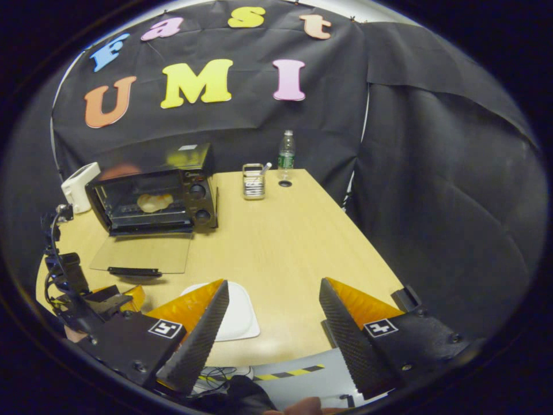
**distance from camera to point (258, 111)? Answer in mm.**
Around 818 mm

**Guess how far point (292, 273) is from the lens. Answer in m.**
Around 0.369 m

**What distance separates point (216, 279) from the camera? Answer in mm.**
Around 340 mm

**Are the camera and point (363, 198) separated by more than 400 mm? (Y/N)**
Y

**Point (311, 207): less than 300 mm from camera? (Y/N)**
N

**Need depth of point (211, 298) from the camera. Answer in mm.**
Around 107 mm

